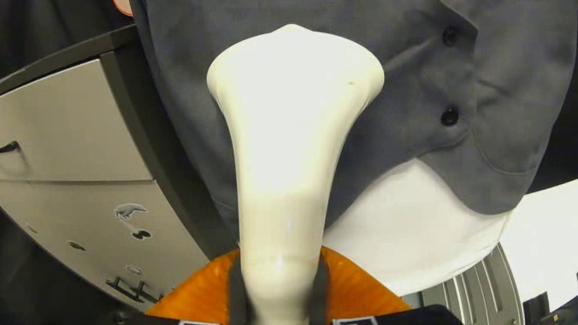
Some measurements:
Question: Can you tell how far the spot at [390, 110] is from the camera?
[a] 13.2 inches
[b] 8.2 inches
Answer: [b]

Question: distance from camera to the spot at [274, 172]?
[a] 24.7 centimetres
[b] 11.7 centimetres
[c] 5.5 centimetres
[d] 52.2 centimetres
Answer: [b]

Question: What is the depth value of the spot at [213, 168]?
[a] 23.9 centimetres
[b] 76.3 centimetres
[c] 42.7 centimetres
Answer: [a]

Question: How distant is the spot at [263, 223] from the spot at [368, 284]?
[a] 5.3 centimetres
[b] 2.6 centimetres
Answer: [a]

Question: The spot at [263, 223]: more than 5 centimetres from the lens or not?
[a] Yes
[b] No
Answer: [a]

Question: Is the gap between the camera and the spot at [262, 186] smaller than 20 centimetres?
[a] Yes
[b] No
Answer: [a]

